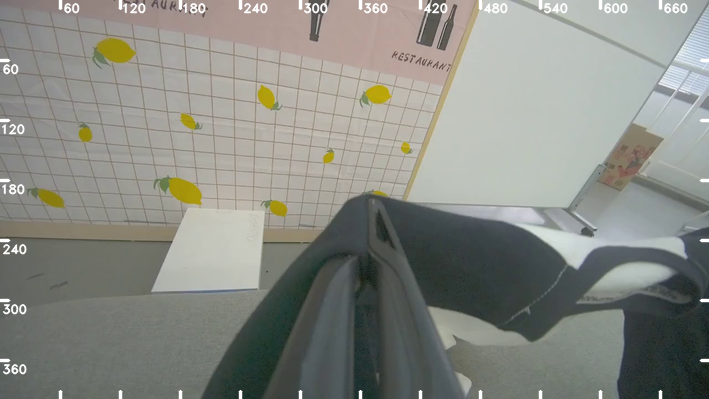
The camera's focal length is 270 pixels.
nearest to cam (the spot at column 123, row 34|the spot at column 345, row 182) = the spot at column 123, row 34
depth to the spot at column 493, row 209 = 138 centimeters
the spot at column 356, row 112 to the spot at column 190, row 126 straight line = 42 centimeters
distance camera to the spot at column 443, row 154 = 110 centimeters
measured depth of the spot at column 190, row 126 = 67 centimeters
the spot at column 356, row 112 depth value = 74 centimeters
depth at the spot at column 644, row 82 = 112 centimeters
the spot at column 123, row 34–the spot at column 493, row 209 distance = 152 centimeters
